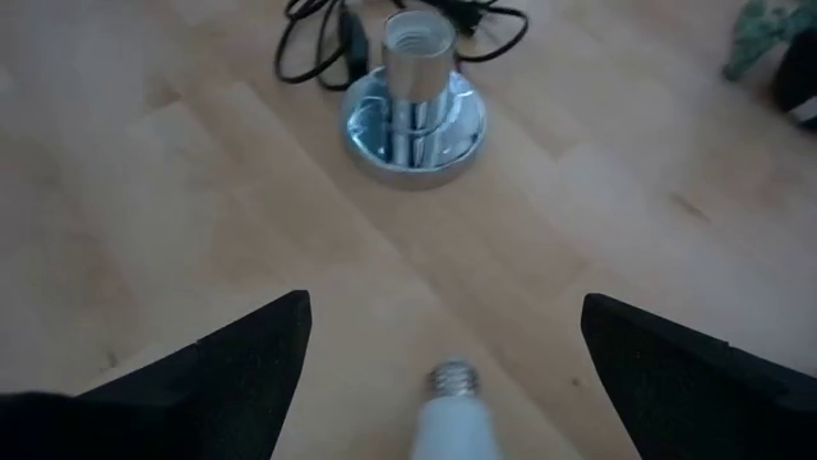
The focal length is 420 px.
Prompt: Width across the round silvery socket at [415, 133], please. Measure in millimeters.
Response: 87

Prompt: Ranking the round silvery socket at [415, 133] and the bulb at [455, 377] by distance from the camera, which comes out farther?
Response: round silvery socket

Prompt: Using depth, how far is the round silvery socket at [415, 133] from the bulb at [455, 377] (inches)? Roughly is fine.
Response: 6

